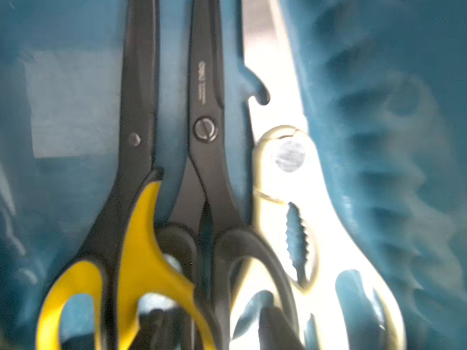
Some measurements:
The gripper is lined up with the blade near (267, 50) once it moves 2.3 cm to the right and 7.2 cm up.
